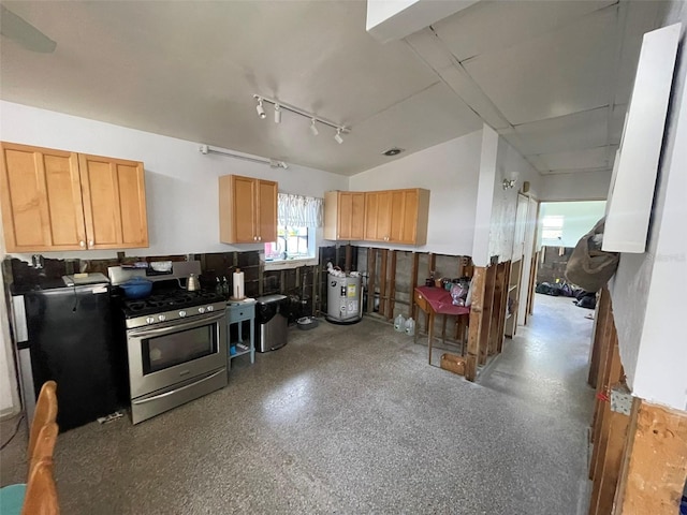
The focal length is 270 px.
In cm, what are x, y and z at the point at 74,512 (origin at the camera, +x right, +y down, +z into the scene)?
(-164, 155, 167)

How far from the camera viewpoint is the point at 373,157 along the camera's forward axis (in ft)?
14.5

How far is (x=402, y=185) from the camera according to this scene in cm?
466

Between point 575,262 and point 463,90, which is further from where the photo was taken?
point 463,90

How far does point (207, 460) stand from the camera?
80.7 inches

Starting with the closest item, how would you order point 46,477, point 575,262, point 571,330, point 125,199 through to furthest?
point 46,477, point 575,262, point 125,199, point 571,330

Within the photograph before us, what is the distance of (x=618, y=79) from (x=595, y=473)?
269cm

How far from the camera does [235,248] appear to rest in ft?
12.7

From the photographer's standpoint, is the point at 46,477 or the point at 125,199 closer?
the point at 46,477

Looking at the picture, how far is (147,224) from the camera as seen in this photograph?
2.97 m

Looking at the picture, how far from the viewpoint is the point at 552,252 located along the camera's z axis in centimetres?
865

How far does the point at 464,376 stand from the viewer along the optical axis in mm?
3311

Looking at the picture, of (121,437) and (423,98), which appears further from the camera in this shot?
(423,98)

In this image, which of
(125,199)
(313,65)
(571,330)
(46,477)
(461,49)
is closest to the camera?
(46,477)

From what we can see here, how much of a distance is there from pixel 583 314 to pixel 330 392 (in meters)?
6.31

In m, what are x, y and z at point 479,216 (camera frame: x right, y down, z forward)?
(1.55, -0.47, 3.12)

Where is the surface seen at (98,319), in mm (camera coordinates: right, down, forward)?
(-2086, 525, 2324)

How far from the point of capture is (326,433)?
2.35 meters

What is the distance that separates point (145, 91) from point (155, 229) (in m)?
1.42

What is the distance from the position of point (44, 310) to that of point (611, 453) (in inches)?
146

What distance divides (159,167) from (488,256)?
12.7ft

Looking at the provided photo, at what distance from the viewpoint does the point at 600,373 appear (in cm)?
218

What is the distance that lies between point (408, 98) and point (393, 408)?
310 centimetres
